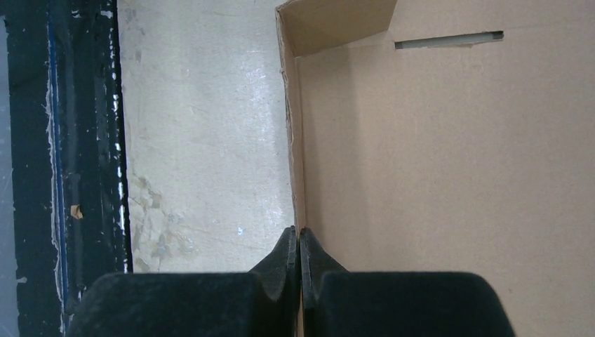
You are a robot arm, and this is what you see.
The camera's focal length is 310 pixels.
<question>How far is the box at [443, 133] displaced sideways from the gripper fingers? I need it in centimetres. No need to be exact. Tell me briefly.</question>
<answer>Roughly 9 cm right for the box at [443, 133].</answer>
<question>Is the box at [443, 133] still farther away than 10 cm along the line the tool tip is pointing?</question>
<answer>No</answer>
